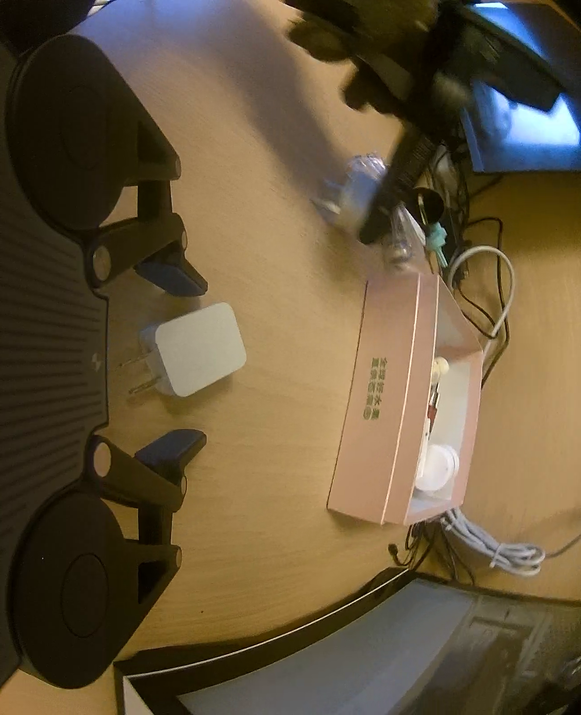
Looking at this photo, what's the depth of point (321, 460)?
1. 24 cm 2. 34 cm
1
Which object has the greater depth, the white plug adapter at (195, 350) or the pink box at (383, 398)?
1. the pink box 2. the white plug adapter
1
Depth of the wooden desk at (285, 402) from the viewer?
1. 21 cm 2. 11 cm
1
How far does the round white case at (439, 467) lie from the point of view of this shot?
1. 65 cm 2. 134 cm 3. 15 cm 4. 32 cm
4
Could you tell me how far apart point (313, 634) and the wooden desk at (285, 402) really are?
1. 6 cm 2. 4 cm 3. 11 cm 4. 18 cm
4
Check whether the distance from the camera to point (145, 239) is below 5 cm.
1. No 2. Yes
1
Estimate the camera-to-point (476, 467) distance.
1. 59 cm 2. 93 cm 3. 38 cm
3
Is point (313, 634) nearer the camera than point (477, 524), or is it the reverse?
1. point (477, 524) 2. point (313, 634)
2
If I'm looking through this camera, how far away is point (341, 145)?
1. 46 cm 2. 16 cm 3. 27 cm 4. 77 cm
3
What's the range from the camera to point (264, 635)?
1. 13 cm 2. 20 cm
2
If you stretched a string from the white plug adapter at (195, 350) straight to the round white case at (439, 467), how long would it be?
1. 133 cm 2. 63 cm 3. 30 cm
3
